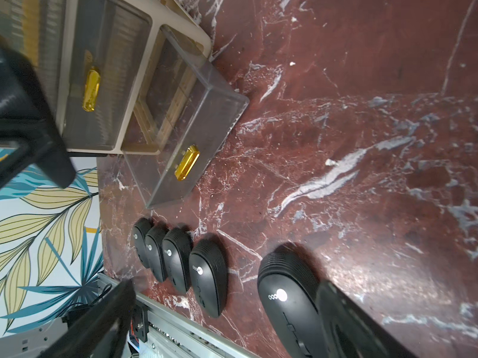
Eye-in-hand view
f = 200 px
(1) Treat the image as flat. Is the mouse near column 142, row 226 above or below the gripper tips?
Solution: above
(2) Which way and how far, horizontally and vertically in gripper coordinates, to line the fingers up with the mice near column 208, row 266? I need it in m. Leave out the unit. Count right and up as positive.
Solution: -0.022, -0.126
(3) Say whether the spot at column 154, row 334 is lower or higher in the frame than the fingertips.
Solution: lower
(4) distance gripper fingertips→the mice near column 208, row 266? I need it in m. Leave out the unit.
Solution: 0.177
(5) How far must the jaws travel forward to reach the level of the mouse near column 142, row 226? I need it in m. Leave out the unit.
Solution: 0.259
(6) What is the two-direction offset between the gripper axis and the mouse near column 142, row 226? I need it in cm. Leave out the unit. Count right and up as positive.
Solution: -16.8, -18.1
